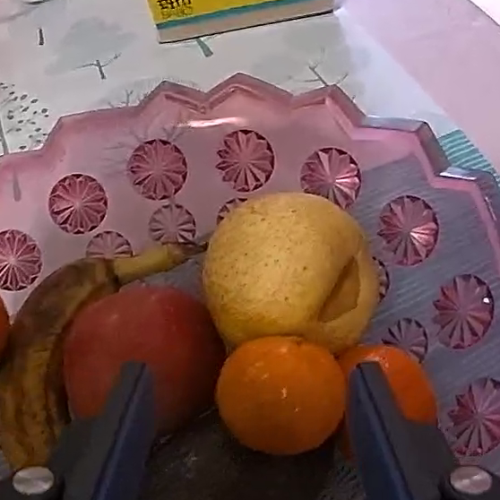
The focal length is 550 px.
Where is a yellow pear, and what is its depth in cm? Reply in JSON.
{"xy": [289, 264], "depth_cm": 18.2}
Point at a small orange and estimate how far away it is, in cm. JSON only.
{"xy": [280, 390], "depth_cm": 15.8}
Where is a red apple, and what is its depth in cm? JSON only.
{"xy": [155, 325], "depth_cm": 19.2}
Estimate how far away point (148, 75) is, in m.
0.378
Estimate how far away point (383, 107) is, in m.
0.327
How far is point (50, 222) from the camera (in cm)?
25.6
